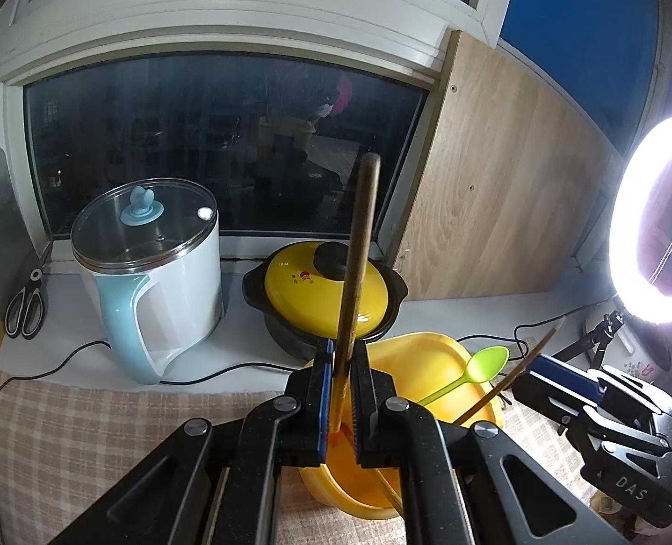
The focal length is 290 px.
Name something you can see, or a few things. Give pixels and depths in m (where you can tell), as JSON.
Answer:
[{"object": "yellow-lidded black casserole", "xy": [325, 284], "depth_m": 0.299}, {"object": "green spoon", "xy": [484, 361], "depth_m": 0.194}, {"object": "ring light", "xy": [661, 214]}, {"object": "yellow container", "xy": [432, 368], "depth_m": 0.225}, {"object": "checked cloth", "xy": [105, 428]}, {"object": "wooden chopstick", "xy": [360, 260], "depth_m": 0.087}]

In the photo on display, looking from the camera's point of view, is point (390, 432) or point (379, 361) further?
point (379, 361)

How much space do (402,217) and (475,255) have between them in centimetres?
16.6

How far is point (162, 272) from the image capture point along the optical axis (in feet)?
0.698

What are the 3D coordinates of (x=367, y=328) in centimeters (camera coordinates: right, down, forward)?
(3.4, 6.0, 30.4)

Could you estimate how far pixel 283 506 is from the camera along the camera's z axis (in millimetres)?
200

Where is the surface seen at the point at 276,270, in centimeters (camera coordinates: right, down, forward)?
(-6.6, -0.2, 31.6)

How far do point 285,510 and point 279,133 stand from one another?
44.9 cm

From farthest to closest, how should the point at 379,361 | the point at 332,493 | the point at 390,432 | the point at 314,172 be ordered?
1. the point at 314,172
2. the point at 379,361
3. the point at 332,493
4. the point at 390,432

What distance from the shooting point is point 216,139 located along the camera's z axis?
34.5 cm

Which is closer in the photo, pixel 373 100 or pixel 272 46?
pixel 272 46

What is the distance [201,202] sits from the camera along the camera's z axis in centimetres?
27.9

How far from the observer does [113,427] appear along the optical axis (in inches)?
7.89

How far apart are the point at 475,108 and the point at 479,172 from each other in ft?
0.309

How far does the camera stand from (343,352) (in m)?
0.102

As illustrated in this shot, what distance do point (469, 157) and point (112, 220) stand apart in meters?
0.433

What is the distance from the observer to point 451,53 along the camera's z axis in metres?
0.256

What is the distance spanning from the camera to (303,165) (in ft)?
1.342
